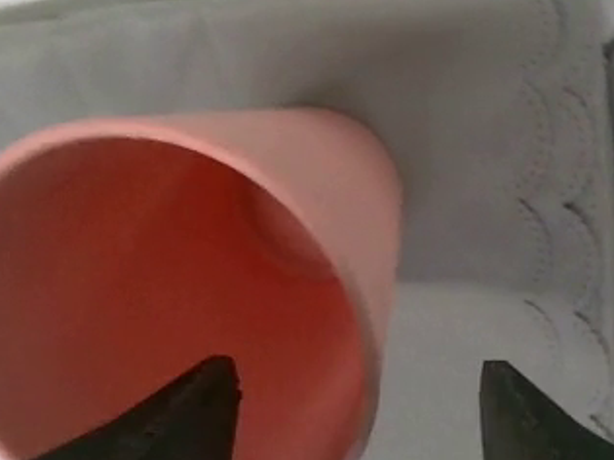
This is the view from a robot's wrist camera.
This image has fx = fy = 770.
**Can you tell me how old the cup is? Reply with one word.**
Unknown

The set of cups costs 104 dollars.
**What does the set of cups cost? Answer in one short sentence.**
The set of cups costs 104 dollars.

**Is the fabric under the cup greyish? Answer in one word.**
Yes

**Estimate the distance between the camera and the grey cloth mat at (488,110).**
9.0 inches

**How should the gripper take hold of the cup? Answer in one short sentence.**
Close the fingers gently on its wall so it isn't squashed or knocked over.

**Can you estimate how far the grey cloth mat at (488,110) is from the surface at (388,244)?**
2.7 inches

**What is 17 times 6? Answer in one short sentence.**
17 times 6 is 102.

